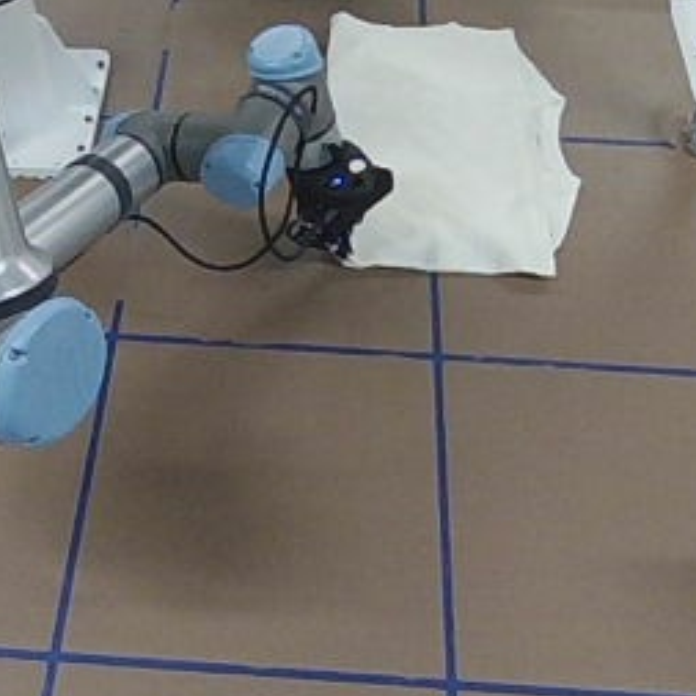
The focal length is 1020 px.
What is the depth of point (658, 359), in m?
1.242
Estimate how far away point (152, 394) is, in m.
1.211
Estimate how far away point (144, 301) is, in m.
1.291
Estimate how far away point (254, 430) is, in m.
1.181
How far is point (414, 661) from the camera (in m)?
1.024
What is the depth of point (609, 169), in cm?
143.5
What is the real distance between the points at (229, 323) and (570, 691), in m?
0.575
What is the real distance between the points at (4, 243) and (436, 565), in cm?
59.8
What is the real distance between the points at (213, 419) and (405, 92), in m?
0.627
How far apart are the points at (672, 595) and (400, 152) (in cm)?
69.3
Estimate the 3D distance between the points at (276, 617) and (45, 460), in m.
0.320
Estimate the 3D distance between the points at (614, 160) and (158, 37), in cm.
71.7
